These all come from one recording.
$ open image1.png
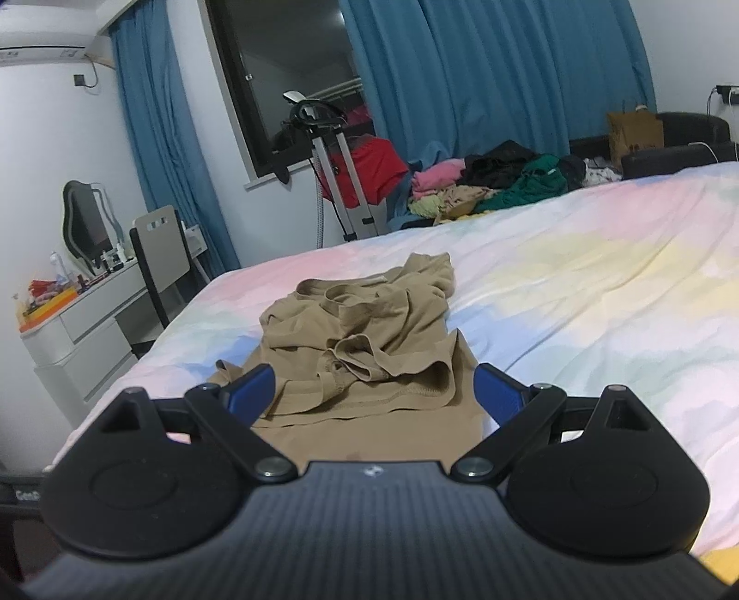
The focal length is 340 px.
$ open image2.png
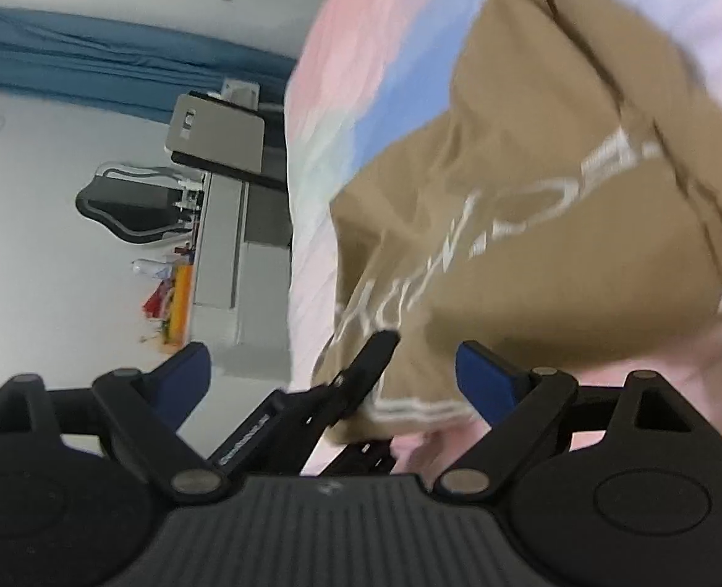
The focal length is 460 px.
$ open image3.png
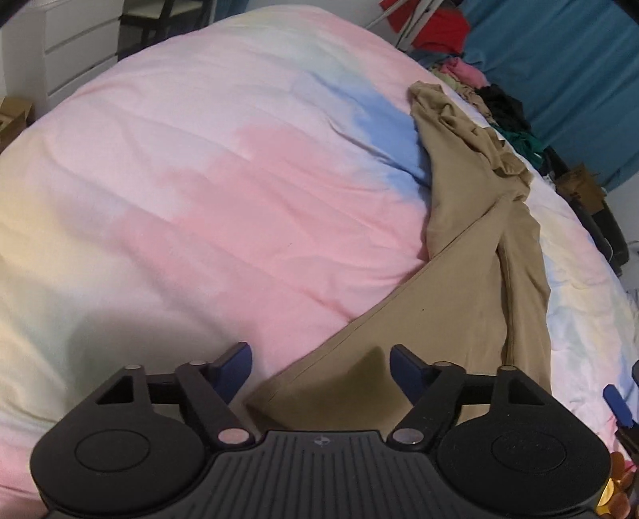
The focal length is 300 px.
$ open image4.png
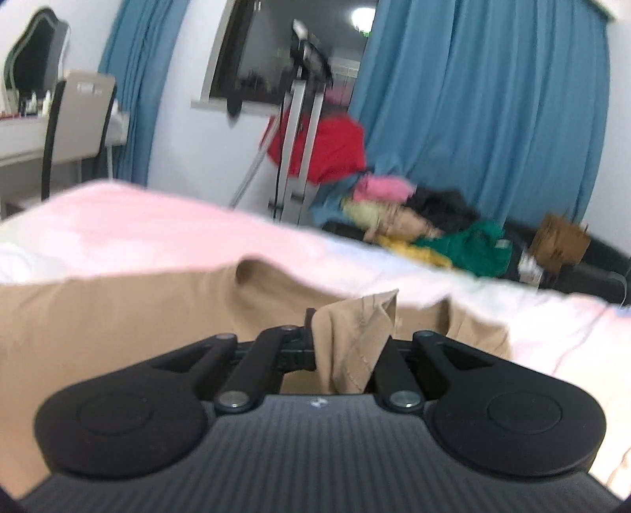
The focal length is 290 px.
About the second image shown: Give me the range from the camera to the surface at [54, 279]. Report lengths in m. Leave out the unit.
1.49
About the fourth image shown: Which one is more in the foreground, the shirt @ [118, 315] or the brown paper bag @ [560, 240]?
shirt
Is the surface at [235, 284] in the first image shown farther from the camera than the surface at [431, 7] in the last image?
no
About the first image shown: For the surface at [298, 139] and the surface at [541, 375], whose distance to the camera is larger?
surface at [298, 139]
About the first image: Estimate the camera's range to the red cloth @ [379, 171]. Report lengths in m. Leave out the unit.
1.36
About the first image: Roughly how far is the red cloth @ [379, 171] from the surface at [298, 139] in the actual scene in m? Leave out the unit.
0.69
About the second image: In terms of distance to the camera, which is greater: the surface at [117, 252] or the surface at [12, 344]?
surface at [117, 252]
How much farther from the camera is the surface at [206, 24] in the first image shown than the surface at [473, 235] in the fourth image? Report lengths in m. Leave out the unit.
0.43
